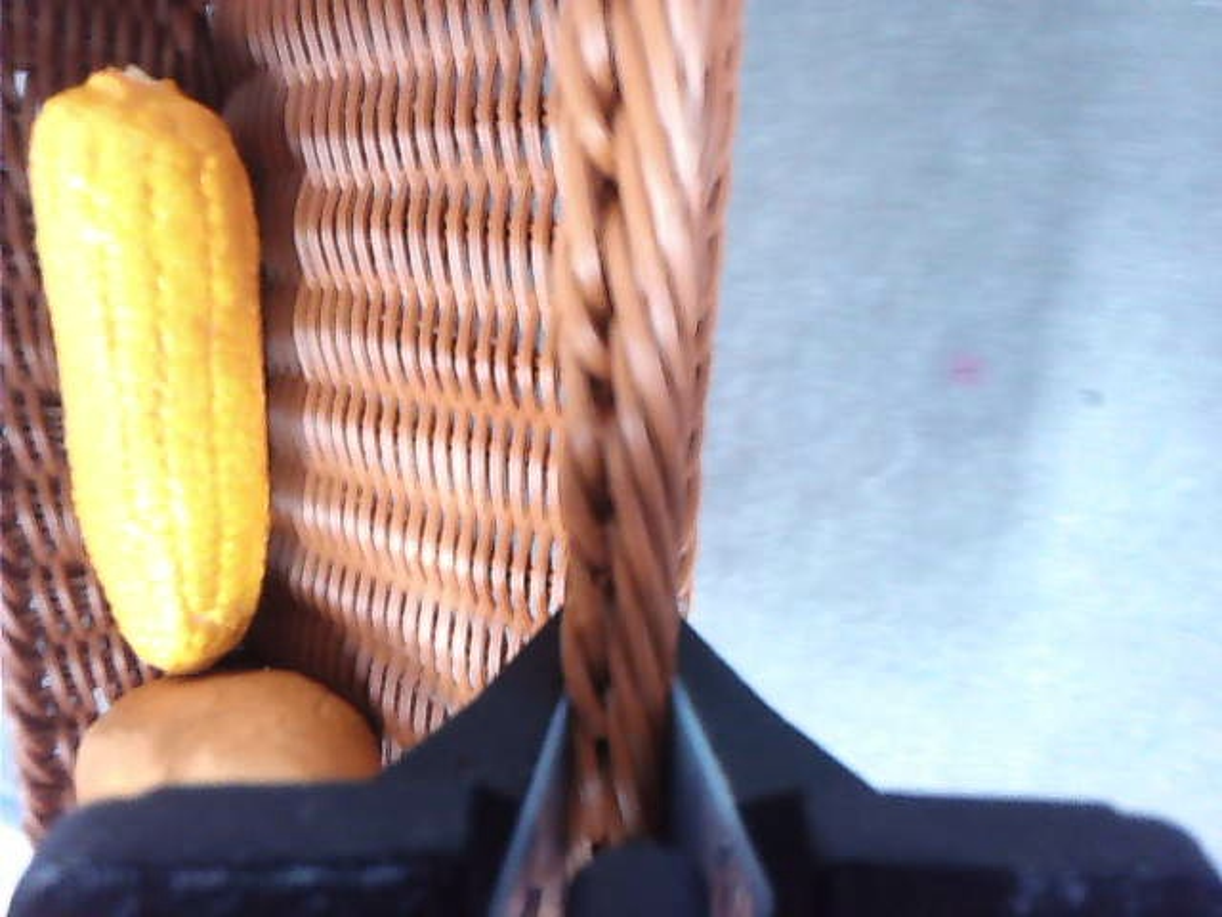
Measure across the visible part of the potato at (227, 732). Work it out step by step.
Physical span ~ 6.6 cm
Edge pixels: (81, 746), (364, 719)
Apparent span = sqrt((364 - 81)**2 + (746 - 719)**2) = 284 px
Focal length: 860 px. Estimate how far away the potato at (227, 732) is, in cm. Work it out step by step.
Distance = focal length * physical span / apparent span = 860 * 6.6 / 284 = 20.0 cm
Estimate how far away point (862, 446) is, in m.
0.285
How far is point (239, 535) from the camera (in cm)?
20.8
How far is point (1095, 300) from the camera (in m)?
0.263
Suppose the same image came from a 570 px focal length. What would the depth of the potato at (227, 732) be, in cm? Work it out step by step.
Distance = focal length * physical span / apparent span = 570 * 6.6 / 284 = 13.2 cm
